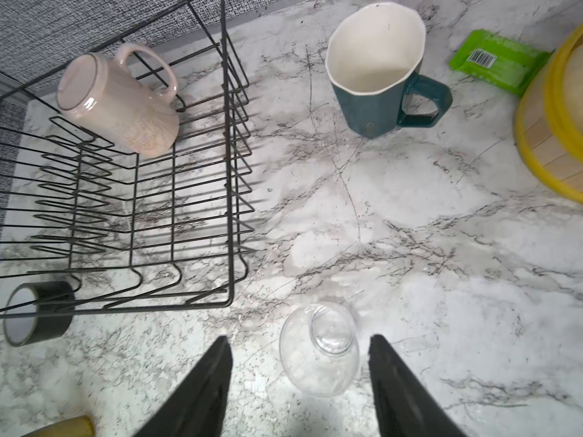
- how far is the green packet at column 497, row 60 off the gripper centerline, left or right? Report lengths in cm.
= right by 21.7
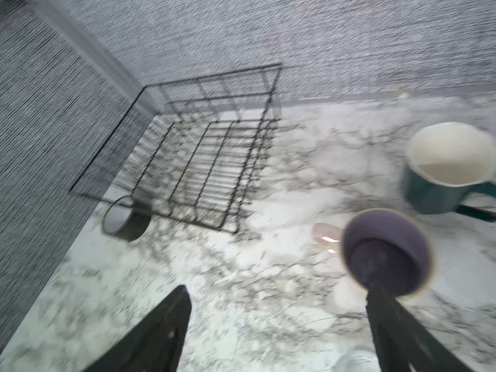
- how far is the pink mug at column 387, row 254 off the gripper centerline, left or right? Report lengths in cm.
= right by 15.9
